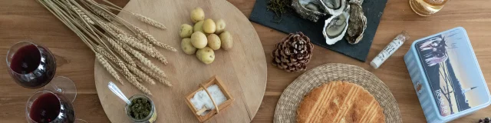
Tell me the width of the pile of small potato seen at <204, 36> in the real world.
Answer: approx. 0.1 meters
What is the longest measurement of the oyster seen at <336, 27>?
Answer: approx. 0.1 meters
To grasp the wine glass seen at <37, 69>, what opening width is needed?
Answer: approx. 0.1 meters
